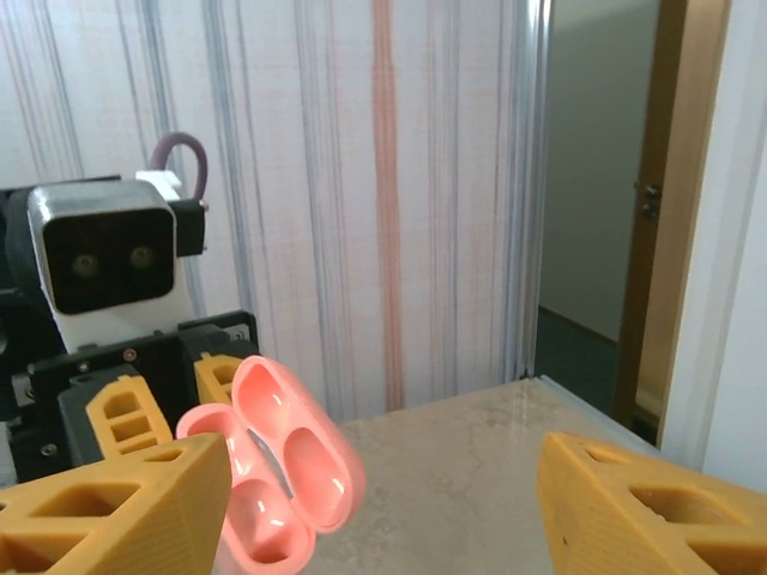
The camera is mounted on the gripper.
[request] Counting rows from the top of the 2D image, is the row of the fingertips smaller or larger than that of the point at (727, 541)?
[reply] smaller
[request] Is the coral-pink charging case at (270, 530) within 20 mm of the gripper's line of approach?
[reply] no
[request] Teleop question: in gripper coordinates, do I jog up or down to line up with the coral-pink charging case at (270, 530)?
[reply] down
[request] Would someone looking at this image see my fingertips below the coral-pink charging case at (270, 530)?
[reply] no
